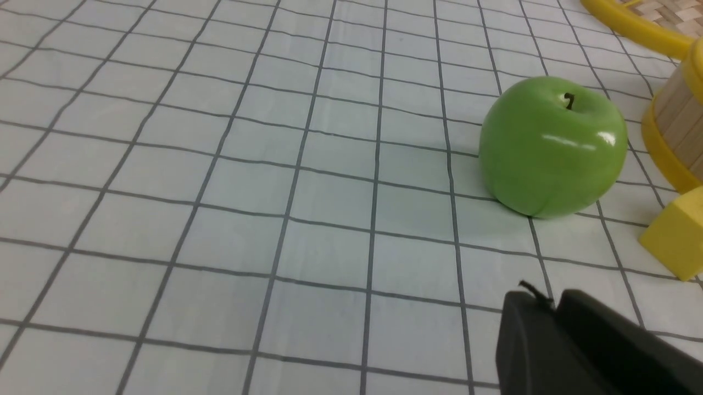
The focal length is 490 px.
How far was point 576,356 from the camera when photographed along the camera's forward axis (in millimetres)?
90

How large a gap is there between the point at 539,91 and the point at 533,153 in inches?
1.42

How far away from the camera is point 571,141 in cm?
25.8

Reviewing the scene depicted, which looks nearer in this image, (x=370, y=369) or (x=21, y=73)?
(x=370, y=369)

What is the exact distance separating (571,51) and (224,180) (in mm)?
365

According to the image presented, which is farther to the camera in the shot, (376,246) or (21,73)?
(21,73)

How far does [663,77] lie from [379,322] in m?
0.404

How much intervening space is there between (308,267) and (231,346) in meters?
0.055

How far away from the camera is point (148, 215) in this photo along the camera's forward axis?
258mm

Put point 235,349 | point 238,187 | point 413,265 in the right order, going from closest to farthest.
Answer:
point 235,349 < point 413,265 < point 238,187

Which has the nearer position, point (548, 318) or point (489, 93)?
point (548, 318)

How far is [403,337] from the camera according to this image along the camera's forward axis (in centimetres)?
23.0

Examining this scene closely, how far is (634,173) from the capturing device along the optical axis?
1.150ft

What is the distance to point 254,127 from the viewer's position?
0.322 metres

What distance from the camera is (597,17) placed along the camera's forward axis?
544 mm

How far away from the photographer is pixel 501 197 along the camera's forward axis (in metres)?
0.297

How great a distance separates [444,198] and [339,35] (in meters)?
0.199

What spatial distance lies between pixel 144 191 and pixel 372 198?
0.126 metres

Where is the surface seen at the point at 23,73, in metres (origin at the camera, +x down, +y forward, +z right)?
(-0.085, 0.326, -0.217)

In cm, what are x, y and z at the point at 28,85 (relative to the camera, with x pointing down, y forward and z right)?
(-7.6, 31.7, -20.8)

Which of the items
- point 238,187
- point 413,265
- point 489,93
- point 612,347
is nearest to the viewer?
point 612,347

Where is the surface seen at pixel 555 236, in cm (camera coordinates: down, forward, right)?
(1.9, 29.4, 11.8)

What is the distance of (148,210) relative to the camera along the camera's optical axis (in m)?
0.260
